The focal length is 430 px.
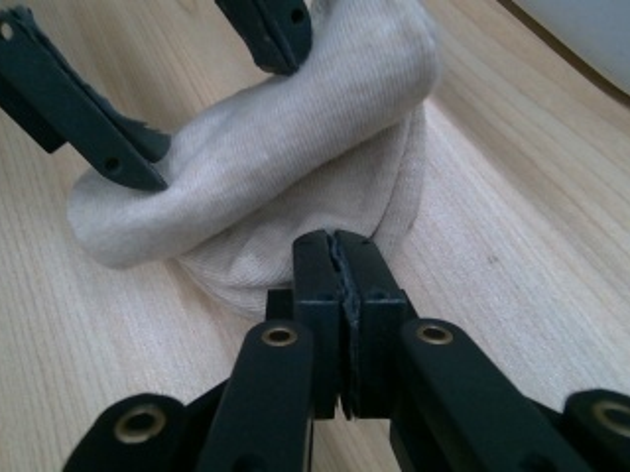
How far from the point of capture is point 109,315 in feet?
0.381

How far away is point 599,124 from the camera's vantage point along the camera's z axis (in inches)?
5.30

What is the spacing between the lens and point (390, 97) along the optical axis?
79mm

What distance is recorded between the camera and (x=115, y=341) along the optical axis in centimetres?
11.3

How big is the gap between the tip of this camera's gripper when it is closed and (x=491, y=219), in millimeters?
50

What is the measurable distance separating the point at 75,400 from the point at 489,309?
111 mm

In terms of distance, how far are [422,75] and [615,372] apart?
0.088 metres

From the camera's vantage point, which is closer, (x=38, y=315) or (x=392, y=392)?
(x=392, y=392)

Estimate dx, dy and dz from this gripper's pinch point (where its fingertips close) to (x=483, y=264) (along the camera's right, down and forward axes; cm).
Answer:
(4.3, -0.1, 0.6)

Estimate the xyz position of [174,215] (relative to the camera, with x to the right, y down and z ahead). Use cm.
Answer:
(-2.9, -0.4, 8.5)

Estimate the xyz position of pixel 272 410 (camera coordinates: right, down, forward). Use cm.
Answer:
(-0.5, 2.1, 5.0)

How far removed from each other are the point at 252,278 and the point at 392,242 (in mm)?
42

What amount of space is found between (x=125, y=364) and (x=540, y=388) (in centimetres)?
10.6

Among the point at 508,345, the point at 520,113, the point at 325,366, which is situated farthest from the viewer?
the point at 520,113

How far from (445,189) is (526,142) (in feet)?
0.099

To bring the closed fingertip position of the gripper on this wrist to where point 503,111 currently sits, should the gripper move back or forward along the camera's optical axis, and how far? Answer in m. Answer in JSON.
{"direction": "forward", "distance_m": 0.025}

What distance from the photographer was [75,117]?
73 mm

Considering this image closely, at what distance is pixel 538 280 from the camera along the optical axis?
11.7cm

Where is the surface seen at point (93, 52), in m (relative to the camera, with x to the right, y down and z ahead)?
(-0.083, -0.069, 0.155)

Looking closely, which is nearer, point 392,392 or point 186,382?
point 392,392

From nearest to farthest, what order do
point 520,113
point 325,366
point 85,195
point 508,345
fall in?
point 325,366 < point 85,195 < point 508,345 < point 520,113

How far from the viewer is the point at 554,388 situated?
107 mm

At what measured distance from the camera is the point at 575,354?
0.109 meters

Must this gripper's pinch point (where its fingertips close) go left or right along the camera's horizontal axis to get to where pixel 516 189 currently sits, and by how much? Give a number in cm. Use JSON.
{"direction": "right", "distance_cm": 5.6}

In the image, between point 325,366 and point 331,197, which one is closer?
point 325,366

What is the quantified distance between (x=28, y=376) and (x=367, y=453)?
0.300ft

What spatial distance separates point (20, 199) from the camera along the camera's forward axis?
132 millimetres
